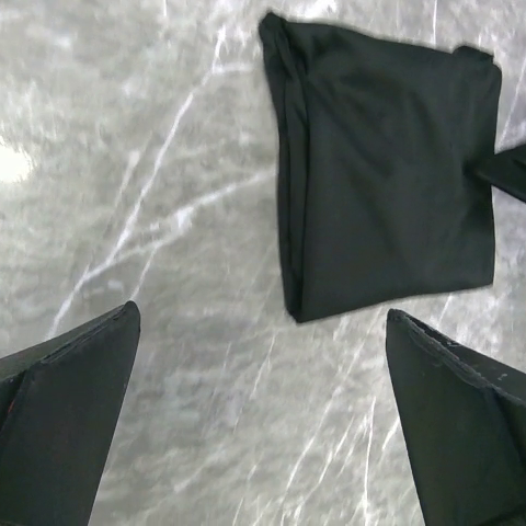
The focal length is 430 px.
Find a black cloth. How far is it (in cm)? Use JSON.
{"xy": [385, 123], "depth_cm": 31.4}
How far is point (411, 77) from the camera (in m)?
0.315
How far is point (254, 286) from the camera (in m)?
0.291
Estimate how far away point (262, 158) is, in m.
0.286
